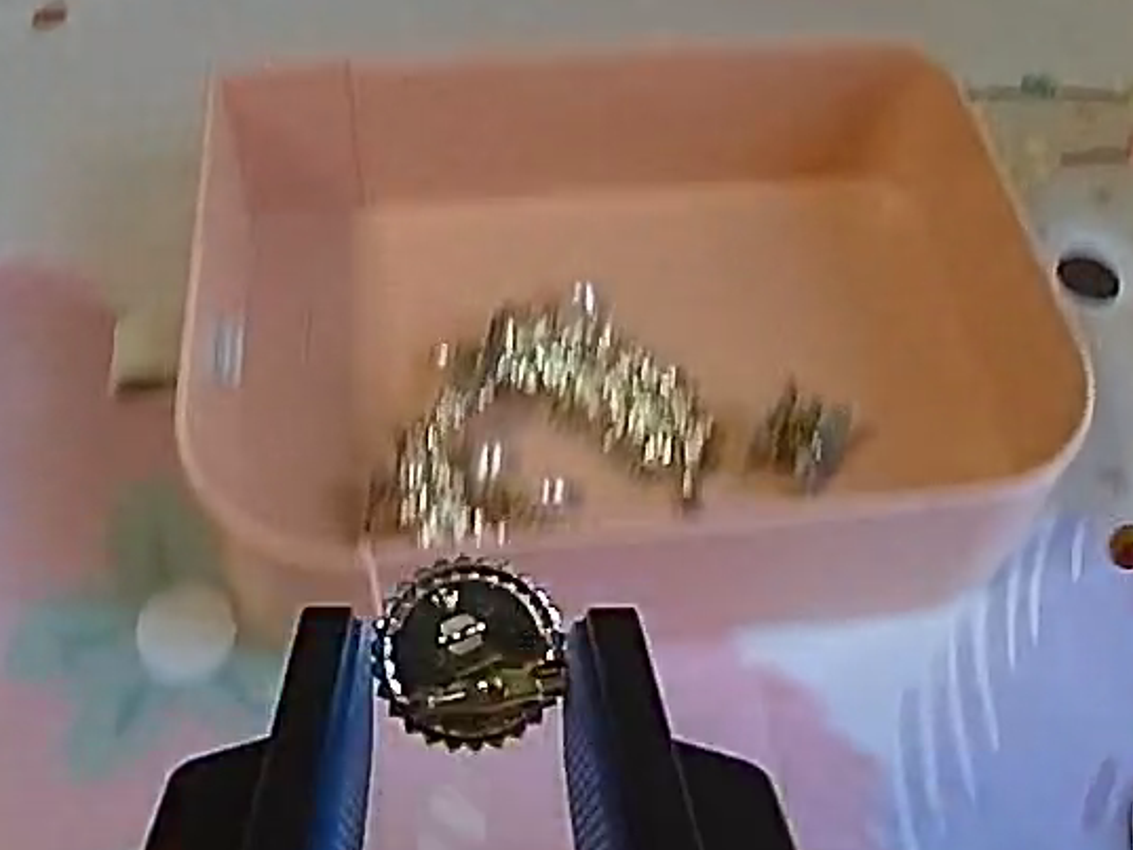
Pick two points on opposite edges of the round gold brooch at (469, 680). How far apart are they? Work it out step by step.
Real size ≈ 1.9 cm
Endpoints: (469, 562), (469, 749)
Apparent size = 749 - 562 = 187 px
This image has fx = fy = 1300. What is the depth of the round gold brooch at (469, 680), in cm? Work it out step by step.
Distance from the camera = focal length × real size / apparent size = 1300 × 1.9 / 187 = 13.2 cm
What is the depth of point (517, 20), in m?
0.381
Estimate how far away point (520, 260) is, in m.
0.317
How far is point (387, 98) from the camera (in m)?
0.302
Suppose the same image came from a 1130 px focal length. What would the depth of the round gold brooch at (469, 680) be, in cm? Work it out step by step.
Distance from the camera = focal length × real size / apparent size = 1130 × 1.9 / 187 = 11.5 cm
